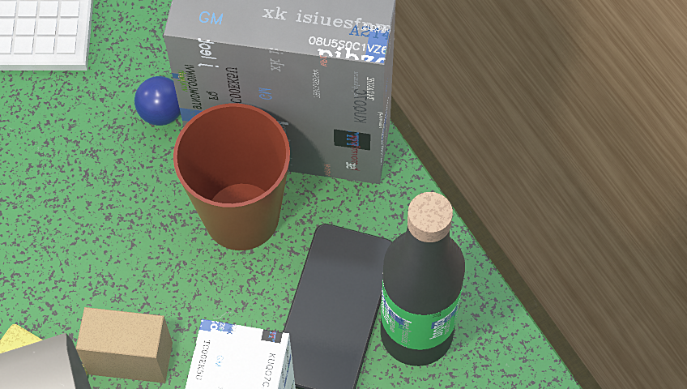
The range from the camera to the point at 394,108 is 236.0 cm.
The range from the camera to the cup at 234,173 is 123.1 cm.
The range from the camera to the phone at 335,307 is 119.2 cm.
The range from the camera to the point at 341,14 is 108.7 cm.
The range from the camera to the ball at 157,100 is 124.0 cm.
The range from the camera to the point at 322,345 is 117.8 cm.
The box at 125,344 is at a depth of 112.2 cm.
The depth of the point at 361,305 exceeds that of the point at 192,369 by 18.8 cm.
